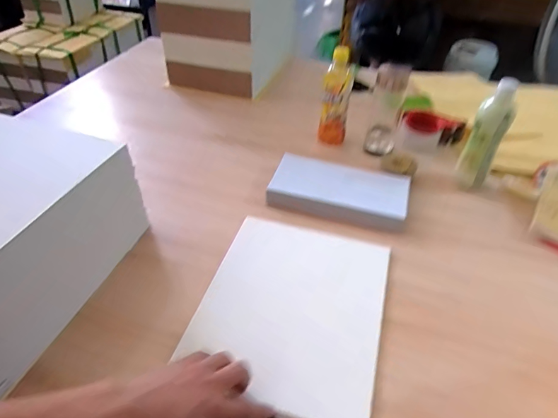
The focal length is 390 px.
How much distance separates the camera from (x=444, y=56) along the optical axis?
95.12 inches

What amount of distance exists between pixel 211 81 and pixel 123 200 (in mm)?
749

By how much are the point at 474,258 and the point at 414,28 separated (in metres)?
1.677

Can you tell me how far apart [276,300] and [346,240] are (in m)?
0.160

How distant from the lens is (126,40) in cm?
230.4

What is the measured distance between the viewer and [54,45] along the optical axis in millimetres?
1965

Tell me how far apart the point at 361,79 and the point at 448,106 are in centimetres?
30.3

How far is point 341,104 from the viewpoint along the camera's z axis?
86.3cm

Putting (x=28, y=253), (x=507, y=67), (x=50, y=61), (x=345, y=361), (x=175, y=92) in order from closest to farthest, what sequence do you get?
(x=28, y=253) → (x=345, y=361) → (x=175, y=92) → (x=50, y=61) → (x=507, y=67)

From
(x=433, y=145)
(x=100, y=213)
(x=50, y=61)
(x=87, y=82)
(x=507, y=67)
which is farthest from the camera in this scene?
(x=507, y=67)

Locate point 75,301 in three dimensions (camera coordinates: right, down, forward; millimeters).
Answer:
(-288, 131, 559)

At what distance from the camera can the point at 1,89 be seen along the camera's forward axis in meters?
2.061

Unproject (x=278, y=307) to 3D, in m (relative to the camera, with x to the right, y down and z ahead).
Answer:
(-0.001, 0.156, 0.624)

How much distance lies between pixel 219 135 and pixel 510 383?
3.516ft

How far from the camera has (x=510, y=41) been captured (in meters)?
2.200

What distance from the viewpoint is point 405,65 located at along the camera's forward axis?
6.822 ft

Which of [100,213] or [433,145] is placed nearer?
[100,213]

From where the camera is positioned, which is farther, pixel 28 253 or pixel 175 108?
pixel 175 108

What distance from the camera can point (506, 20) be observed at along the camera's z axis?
2.122m

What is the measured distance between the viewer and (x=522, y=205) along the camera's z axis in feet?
2.447

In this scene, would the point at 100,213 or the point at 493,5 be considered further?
the point at 493,5

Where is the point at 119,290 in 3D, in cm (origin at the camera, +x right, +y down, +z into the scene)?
(-24.7, 12.7, 61.3)

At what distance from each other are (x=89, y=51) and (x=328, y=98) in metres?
1.723
